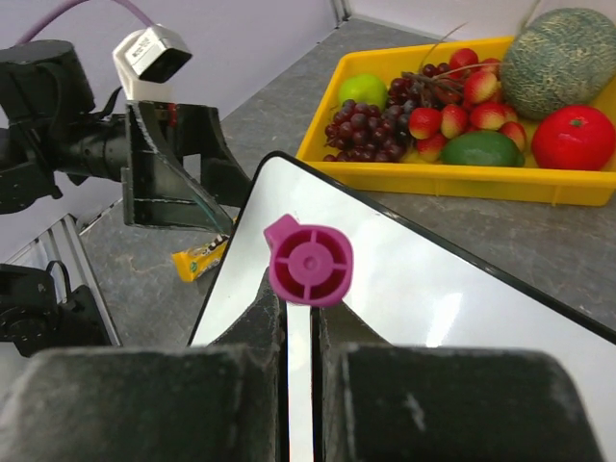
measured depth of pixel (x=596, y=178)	35.4 cm
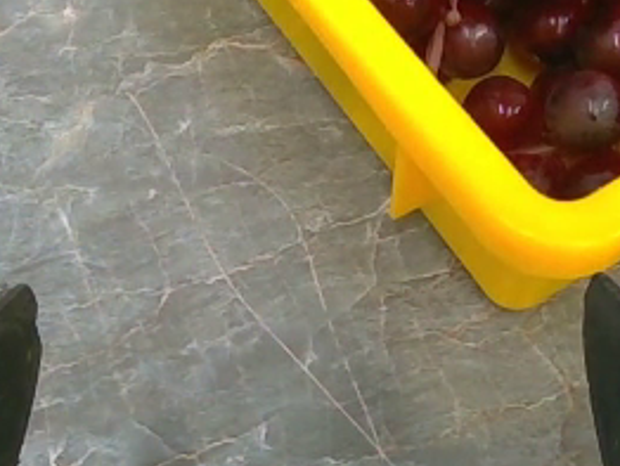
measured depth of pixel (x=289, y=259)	24.3 cm
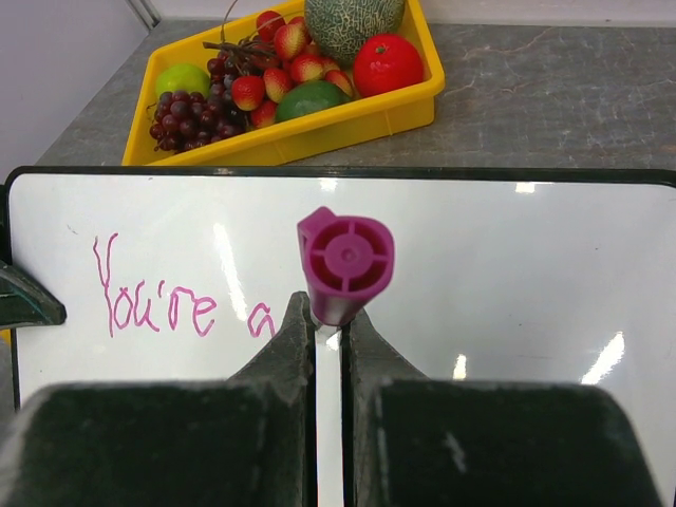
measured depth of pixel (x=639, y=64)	41.8 cm
